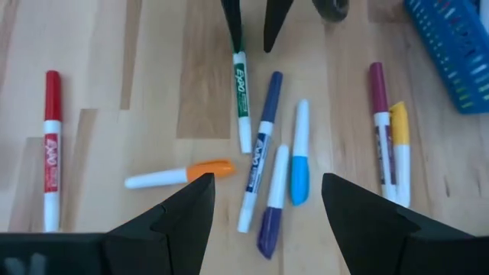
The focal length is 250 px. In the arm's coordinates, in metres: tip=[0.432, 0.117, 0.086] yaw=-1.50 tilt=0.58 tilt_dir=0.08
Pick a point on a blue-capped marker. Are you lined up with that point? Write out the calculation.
Blue-capped marker: at (299, 175)
Going straight down, the gripper lands at: (260, 187)
Error right in the picture ≈ 0.032 m
Error up in the picture ≈ 0.010 m
Picture right, in the arm's axes = (cos(yaw), sin(yaw)) = (cos(-1.50), sin(-1.50)) = (0.071, -0.997)
Picture up, in the arm's axes = (-sin(yaw), cos(yaw)) = (0.997, 0.071)
Move = error right * picture right + error up * picture up = 0.032 * (0.071, -0.997) + 0.010 * (0.997, 0.071) = (0.012, -0.031) m
Goal = tip + move = (0.432, 0.117) + (0.012, -0.031) = (0.444, 0.086) m
Length of the move = sqrt(0.012^2 + (-0.031)^2) = 0.033 m
Lined up (within 0.02 m)? 0.033 >= 0.02, so no
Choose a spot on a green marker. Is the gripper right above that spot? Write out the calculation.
Green marker: at (238, 56)
Going straight down, the gripper lands at: (260, 187)
Error right in the picture ≈ -0.018 m
Error up in the picture ≈ 0.113 m
Picture right, in the arm's axes = (cos(yaw), sin(yaw)) = (cos(-1.50), sin(-1.50)) = (0.071, -0.997)
Picture up, in the arm's axes = (-sin(yaw), cos(yaw)) = (0.997, 0.071)
Move = error right * picture right + error up * picture up = -0.018 * (0.071, -0.997) + 0.113 * (0.997, 0.071) = (0.111, 0.026) m
Goal = tip + move = (0.432, 0.117) + (0.111, 0.026) = (0.543, 0.143) m
Length of the move = sqrt(0.111^2 + 0.026^2) = 0.114 m
Lined up (within 0.02 m)? 0.114 >= 0.02, so no
